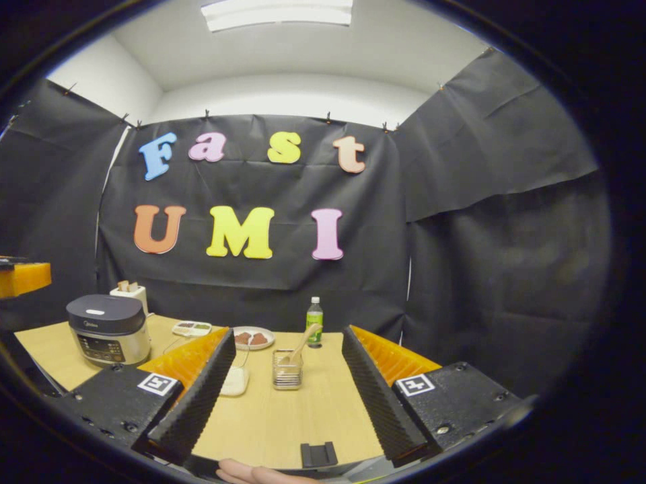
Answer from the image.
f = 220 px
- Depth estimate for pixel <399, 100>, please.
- 1708 mm
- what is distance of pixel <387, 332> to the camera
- 1102 mm
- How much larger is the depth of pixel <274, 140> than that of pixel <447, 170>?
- 303 mm
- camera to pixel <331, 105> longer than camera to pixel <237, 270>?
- yes
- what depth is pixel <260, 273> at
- 1083 mm
